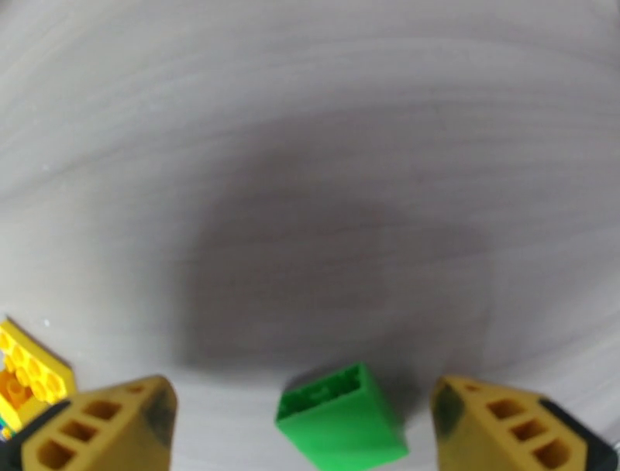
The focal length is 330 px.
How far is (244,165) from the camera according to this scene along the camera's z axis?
86mm

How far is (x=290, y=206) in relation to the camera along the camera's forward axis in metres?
0.09

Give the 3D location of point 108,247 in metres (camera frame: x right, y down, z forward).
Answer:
(-0.068, 0.003, 0.095)

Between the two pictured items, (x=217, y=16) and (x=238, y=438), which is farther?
(x=238, y=438)

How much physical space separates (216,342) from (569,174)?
13.0cm

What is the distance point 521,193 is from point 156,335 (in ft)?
0.42

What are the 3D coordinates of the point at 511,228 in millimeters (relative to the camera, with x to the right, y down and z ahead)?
(62, -3, 83)

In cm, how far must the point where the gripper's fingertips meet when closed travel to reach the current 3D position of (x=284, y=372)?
1.4

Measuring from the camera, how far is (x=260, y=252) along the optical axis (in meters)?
0.09

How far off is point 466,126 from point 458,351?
70 millimetres

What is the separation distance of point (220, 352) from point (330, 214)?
2.26 inches

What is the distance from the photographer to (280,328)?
3.74 inches

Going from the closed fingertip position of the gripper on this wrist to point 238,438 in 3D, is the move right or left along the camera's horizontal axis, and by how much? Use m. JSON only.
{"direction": "left", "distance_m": 0.030}

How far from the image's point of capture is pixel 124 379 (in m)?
0.11

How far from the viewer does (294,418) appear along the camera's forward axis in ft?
0.28

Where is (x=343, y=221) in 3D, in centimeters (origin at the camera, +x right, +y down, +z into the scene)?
(1.0, -0.4, 8.7)

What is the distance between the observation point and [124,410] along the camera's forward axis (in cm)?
6.5

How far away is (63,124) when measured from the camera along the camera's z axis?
8.7cm

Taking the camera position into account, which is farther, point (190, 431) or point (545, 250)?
point (190, 431)

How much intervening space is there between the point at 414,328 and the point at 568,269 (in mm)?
62

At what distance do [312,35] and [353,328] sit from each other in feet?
0.28

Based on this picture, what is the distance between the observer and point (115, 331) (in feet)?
0.34

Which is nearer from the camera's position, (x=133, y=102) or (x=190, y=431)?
(x=133, y=102)

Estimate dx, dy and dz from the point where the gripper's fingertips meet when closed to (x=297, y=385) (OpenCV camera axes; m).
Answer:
(-0.005, 0.000, 0.010)

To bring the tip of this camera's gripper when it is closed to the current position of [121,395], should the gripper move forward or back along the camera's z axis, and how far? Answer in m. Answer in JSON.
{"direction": "back", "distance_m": 0.019}
